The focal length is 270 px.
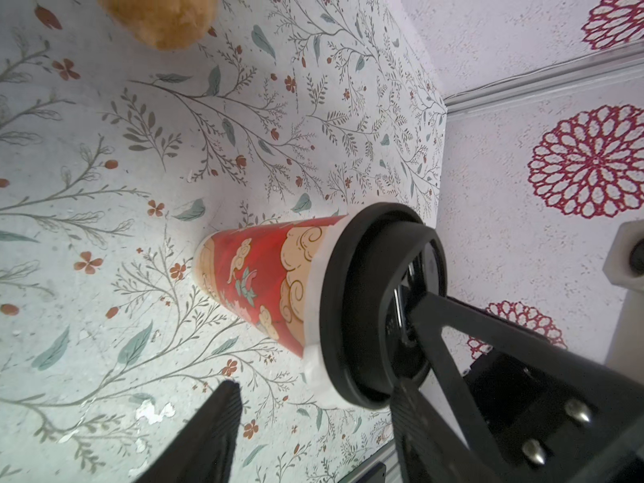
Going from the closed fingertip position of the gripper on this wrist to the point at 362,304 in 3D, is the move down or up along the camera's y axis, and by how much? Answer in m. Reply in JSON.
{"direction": "up", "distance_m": 0.027}

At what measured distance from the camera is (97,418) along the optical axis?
0.188 meters

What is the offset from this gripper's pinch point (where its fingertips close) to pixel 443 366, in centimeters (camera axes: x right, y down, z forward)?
(5.0, -0.2, 1.6)

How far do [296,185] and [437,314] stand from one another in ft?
0.733

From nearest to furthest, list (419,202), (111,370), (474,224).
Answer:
(111,370) < (419,202) < (474,224)

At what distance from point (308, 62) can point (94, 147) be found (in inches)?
9.18

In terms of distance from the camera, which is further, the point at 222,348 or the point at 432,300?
the point at 222,348

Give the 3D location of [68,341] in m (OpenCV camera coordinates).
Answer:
(-0.165, 0.061, 0.175)

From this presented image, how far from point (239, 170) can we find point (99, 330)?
158mm

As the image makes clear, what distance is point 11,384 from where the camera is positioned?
15.8 cm

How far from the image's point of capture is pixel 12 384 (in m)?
0.158

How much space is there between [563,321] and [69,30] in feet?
2.549

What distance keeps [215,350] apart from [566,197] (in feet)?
2.283

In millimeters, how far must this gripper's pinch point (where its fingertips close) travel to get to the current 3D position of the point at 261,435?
248

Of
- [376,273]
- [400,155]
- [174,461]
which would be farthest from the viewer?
[400,155]

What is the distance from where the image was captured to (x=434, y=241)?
123 millimetres

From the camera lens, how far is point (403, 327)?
0.119m

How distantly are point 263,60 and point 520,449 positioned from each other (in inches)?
12.73

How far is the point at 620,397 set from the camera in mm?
89

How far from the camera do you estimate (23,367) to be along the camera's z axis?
16.1cm

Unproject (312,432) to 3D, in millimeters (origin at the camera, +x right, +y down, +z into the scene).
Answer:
(-12, 228, 347)

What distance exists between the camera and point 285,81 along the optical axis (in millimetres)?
290

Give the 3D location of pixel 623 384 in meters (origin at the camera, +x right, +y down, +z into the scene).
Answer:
(0.100, 0.045, 0.090)

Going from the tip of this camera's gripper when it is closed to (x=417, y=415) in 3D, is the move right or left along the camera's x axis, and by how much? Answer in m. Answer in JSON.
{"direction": "right", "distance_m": 0.025}

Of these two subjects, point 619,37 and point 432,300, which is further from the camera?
point 619,37

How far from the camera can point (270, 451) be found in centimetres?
29.8

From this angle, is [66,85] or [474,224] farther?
[474,224]
